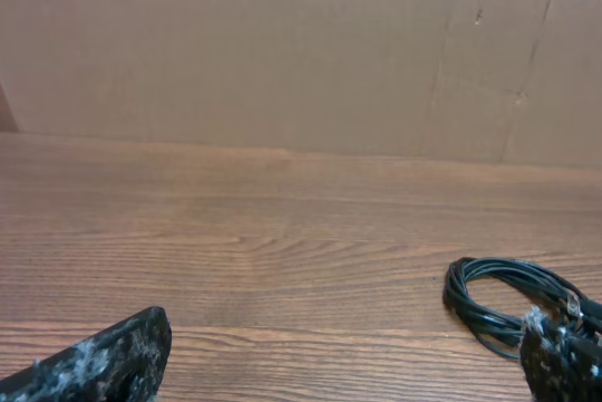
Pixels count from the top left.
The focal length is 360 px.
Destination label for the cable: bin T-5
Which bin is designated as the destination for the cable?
The designated destination is bin T-5.

Does the TCP fall short of the coil at 508,304 after 100 millimeters along its heading? (yes/no)
Yes.

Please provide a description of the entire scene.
A brown surface with a wood-grain pattern lies in front of a plain, tan vertical backdrop. A bundle of black cable rests on the right side of the surface. Two dark gripper fingers with pale, worn-looking patches are partly visible at the lower corners.

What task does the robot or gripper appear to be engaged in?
Possibly handling a cable

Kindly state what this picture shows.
The picture shows a looped black cable on a wood-grain surface, with the dark tips of a gripper visible at the lower edges.

